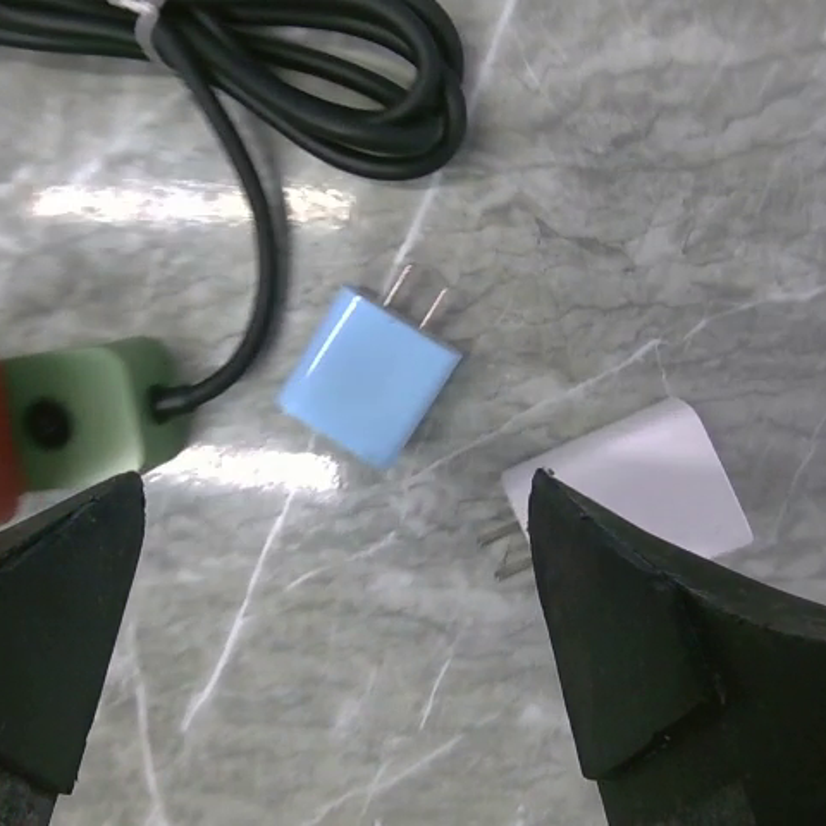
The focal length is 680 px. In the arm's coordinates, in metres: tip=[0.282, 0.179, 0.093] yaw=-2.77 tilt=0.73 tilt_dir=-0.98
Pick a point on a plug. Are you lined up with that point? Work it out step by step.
Plug: at (370, 374)
Going straight down, the gripper lands at: (374, 440)
Gap right in the image ≈ -0.002 m
Gap up in the image ≈ 0.020 m
Image right, in the arm's axes = (cos(yaw), sin(yaw)) = (cos(-2.77), sin(-2.77)) = (-0.932, -0.363)
Image up, in the arm's axes = (-sin(yaw), cos(yaw)) = (0.363, -0.932)
Move = gap right · image right + gap up · image up = -0.002 · (-0.932, -0.363) + 0.020 · (0.363, -0.932) = (0.009, -0.018) m
New position = tip + move = (0.282, 0.179) + (0.009, -0.018) = (0.291, 0.161) m
Distance to move = √(0.009² + (-0.018)²) = 0.02012 m
Lined up (within 0.02 m)? 0.02012 ≥ 0.02, so no
